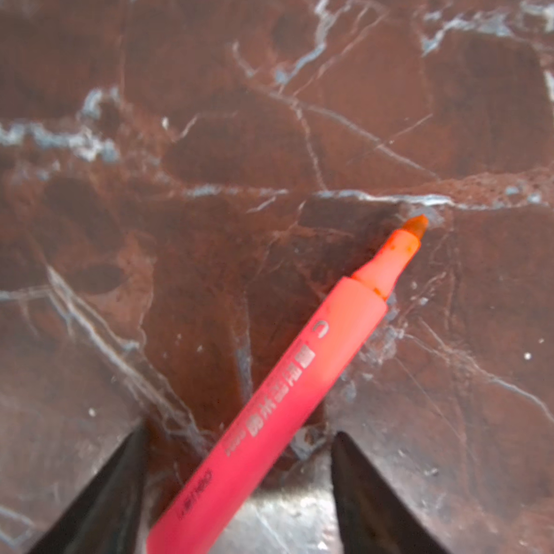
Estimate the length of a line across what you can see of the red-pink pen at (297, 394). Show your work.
Physical size ≈ 1.5 cm
Opposite edges: (270, 373), (315, 407)
Size in pixels = √((315 − 270)² + (407 − 373)²) = 56 px
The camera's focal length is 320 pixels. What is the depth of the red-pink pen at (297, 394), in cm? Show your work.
Depth = focal length × physical size / size in pixels = 320 × 1.5 / 56 = 8.6 cm
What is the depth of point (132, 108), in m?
0.095
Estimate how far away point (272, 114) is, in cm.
9.7
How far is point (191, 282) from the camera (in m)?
0.097
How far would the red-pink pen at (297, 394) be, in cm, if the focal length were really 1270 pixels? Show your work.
Depth = focal length × physical size / size in pixels = 1270 × 1.5 / 56 = 34.0 cm
